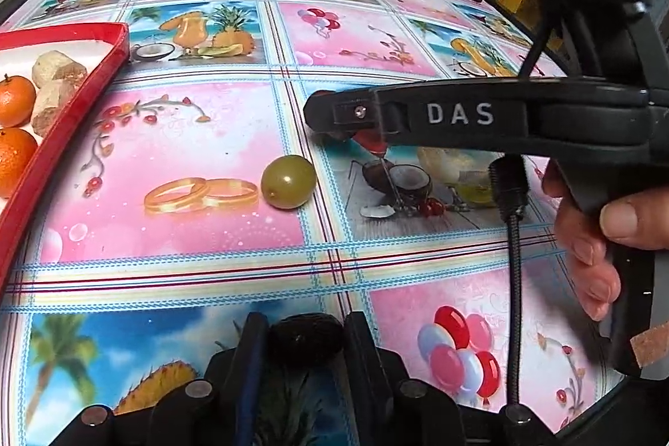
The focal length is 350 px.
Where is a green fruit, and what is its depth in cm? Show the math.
Position in the image: (288, 180)
Edge pixels: (261, 182), (316, 182)
Apparent span = 316 - 261 = 55 px
Physical span ≈ 2.5 cm
Depth = focal length * physical span / apparent span = 350 * 2.5 / 55 = 15.9 cm
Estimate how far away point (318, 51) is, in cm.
25.3
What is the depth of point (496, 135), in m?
0.078
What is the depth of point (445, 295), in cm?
15.2
